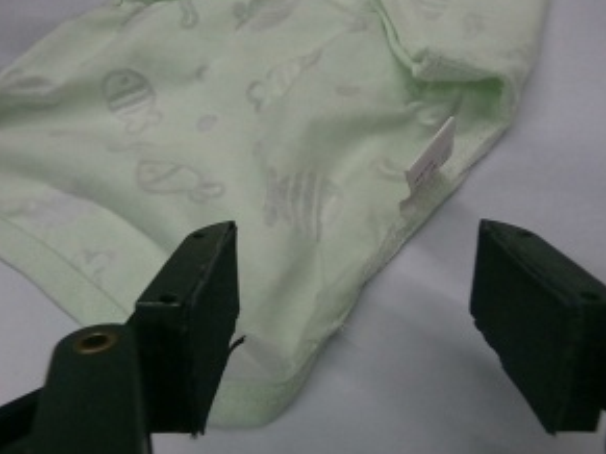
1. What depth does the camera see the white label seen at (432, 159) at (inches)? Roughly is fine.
About 5in.
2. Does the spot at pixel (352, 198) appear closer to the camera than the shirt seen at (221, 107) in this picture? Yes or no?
Yes.
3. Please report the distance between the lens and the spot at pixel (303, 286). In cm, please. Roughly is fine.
About 13cm.
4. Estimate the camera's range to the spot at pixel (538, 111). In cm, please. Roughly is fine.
About 15cm.
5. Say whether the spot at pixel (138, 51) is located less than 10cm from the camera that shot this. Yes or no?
No.
